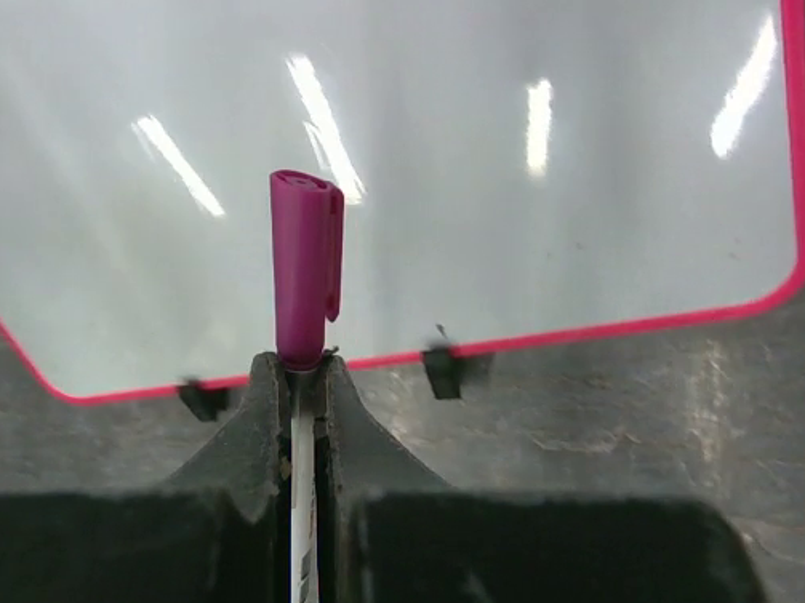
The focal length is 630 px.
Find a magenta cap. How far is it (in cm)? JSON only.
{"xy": [308, 205], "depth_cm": 11.9}
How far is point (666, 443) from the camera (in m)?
0.28
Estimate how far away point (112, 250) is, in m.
0.33
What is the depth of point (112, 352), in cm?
37.4
